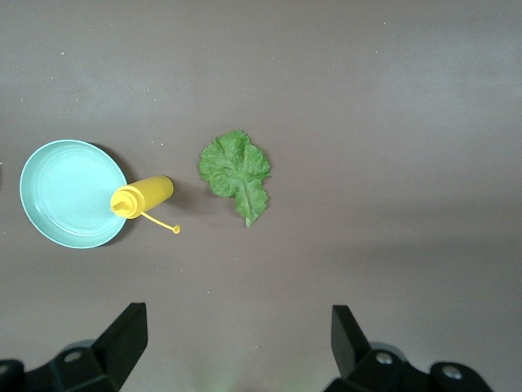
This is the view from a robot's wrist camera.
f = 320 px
Can I get the width of the lettuce? A rough figure will do. Answer: About 14 cm
Depth estimate for the lettuce, please. A rough figure will do. Answer: About 56 cm
